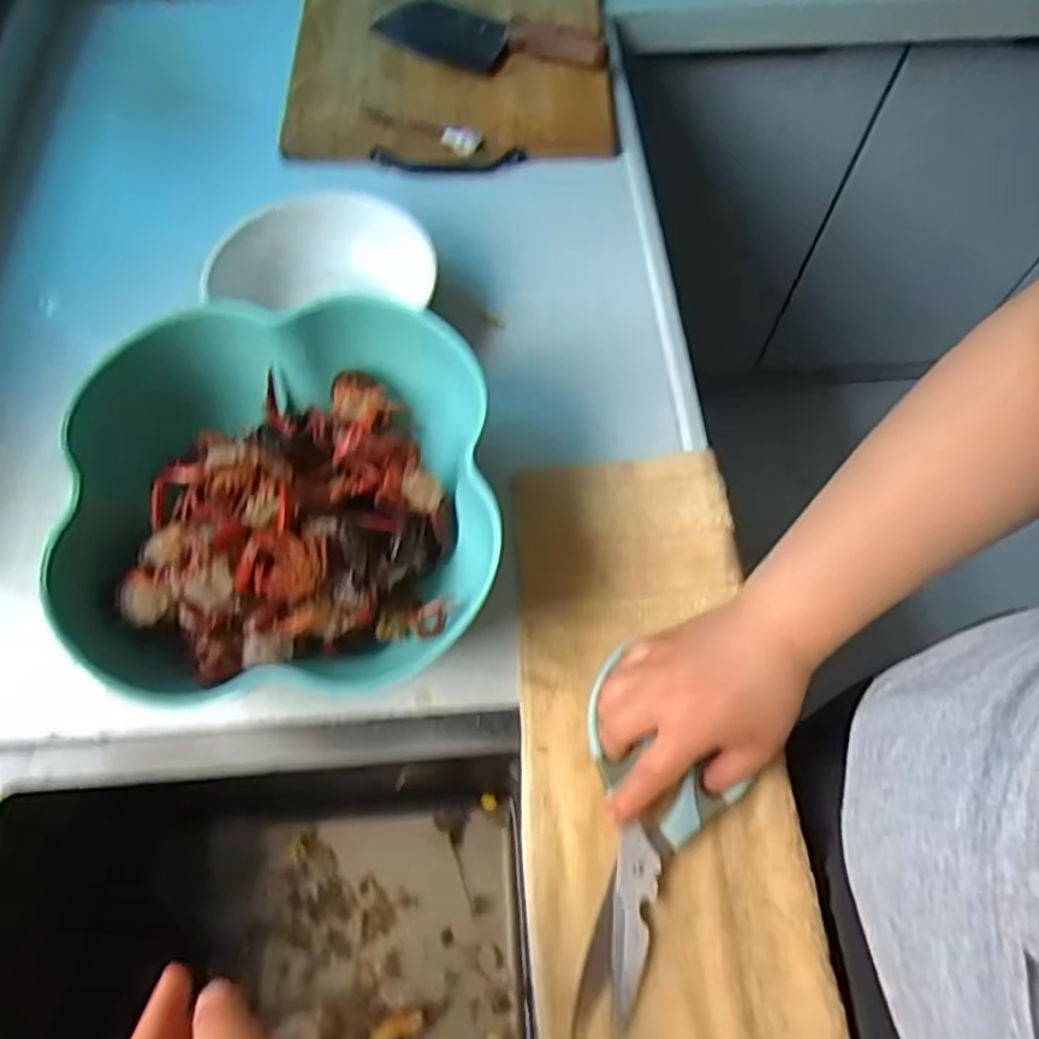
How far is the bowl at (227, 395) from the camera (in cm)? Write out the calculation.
Endpoints: (46, 547), (503, 547)
Real size ≈ 27.7 cm
Size in pixels = 503 - 46 = 457 px
Focal length ≈ 710 px
Depth = focal length × real size / size in pixels = 710 × 27.7 / 457 = 43.0 cm
